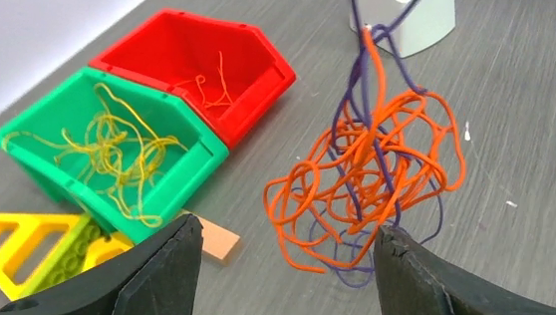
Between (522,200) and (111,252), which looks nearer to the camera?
(522,200)

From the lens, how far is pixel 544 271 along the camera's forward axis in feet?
0.992

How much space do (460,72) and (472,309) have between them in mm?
451

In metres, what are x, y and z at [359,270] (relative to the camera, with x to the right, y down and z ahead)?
(0.064, 0.089, 0.331)

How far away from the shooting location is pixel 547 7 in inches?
20.55

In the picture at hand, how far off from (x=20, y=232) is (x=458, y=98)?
44.9 cm

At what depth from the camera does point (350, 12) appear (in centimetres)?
59.1

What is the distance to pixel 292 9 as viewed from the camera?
62.4cm

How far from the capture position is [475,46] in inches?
19.49

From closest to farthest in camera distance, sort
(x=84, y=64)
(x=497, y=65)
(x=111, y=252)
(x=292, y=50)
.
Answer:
1. (x=111, y=252)
2. (x=497, y=65)
3. (x=292, y=50)
4. (x=84, y=64)

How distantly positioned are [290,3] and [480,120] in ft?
1.118

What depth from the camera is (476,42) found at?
500 millimetres

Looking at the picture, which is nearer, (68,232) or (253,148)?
(68,232)

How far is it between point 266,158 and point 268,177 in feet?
0.086

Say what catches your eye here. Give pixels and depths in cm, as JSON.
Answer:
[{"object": "red bin", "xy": [197, 65], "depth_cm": 53.3}]

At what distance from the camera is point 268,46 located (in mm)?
457

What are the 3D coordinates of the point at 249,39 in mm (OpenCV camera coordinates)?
(-29, -124, 461)

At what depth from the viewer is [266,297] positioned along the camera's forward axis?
331mm
